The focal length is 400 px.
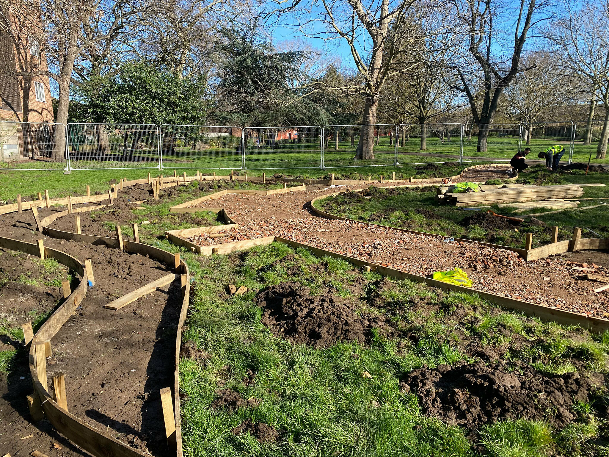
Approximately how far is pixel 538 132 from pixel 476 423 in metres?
50.7

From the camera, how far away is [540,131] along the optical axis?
146 ft

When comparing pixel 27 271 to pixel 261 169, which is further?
pixel 261 169

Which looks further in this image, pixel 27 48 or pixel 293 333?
pixel 27 48

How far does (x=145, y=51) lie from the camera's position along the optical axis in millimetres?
23812

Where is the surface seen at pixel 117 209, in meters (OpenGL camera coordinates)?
(-4.33, 0.44, -9.27)

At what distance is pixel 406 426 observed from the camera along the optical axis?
2701 mm

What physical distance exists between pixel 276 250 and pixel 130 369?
3.29 m

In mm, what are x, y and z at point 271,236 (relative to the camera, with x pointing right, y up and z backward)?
(-611, -140, -7387)

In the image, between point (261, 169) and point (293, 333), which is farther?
point (261, 169)

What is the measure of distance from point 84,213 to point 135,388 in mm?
6830

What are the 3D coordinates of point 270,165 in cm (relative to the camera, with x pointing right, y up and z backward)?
(-152, 285, -1809)

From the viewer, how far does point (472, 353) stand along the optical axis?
3.50 m

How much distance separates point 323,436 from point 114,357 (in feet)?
6.79

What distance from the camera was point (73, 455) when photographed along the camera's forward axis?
2504 millimetres

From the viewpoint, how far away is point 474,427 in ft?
8.82

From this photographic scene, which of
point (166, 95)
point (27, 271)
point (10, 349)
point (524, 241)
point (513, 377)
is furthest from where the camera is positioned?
point (166, 95)

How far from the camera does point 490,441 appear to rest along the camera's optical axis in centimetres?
254

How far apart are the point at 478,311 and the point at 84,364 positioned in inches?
152

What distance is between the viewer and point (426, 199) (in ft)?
34.9

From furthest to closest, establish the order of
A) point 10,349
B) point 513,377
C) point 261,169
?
point 261,169 > point 10,349 > point 513,377

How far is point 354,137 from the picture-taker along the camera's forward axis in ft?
75.0

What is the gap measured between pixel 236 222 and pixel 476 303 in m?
5.41
